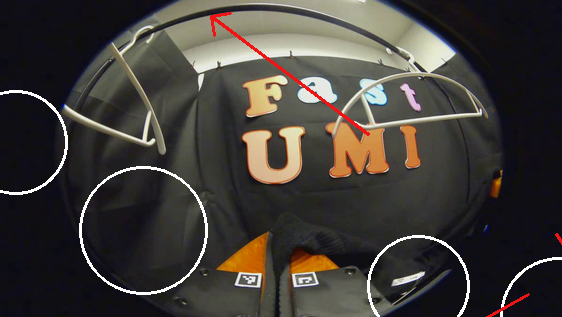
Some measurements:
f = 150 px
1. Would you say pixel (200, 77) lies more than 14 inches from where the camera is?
Yes.
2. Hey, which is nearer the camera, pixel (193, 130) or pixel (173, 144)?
Pixel (173, 144).
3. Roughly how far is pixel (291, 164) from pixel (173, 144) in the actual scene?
~24.8 inches.
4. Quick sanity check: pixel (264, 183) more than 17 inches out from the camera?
Yes.
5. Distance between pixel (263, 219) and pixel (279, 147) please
~17.3 inches.
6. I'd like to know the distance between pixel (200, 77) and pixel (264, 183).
~40.1 inches.
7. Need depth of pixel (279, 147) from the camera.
~30.2 inches.
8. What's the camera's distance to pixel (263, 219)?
~29.3 inches.
